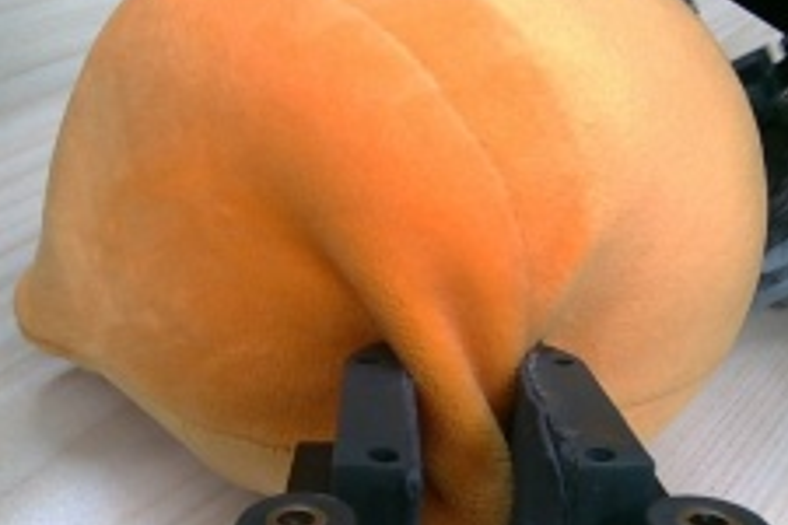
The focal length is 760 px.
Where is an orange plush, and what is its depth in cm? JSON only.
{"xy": [411, 145], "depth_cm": 8.6}
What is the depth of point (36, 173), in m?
0.204
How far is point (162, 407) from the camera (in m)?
0.121
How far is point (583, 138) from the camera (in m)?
0.107
